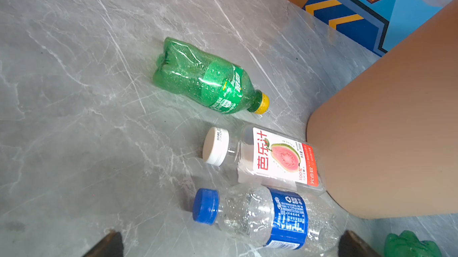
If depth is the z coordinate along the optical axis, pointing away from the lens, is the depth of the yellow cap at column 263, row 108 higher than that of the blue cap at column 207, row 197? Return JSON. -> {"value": "yes"}
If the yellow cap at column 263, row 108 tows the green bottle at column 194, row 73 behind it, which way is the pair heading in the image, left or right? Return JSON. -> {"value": "right"}
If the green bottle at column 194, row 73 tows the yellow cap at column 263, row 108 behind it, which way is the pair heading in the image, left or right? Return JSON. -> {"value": "left"}
